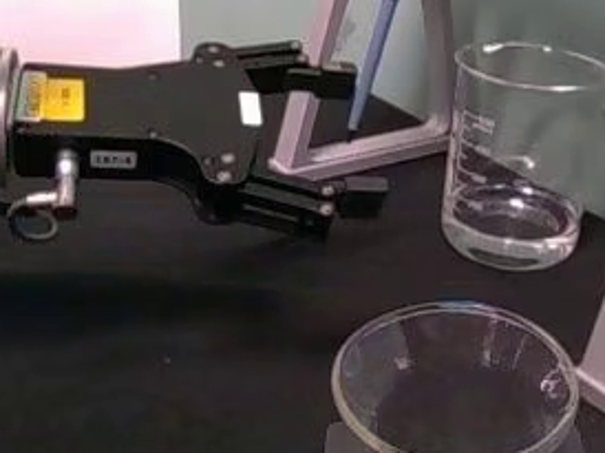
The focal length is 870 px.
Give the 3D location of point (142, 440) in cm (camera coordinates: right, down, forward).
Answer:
(-6.5, 8.8, 37.6)

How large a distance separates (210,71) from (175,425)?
5.98 inches

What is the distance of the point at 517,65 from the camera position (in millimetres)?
530

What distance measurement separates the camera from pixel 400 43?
71.6cm

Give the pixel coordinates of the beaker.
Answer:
(517, 162)

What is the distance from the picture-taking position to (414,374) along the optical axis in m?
0.165

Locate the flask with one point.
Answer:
(451, 409)

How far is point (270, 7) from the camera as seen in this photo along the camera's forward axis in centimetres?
89.9

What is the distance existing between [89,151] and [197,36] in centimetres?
74.0

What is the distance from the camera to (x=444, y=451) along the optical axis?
0.167 metres

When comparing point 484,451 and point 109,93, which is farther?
point 109,93

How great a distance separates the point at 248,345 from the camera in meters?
0.437

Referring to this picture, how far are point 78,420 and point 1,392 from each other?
41 mm

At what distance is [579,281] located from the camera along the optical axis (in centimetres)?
50.0

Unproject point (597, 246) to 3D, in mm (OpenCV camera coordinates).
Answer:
(187, 13, 537)

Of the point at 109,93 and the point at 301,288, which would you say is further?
the point at 301,288

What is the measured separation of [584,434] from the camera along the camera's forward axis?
38.2 centimetres

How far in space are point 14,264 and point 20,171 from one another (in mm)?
153
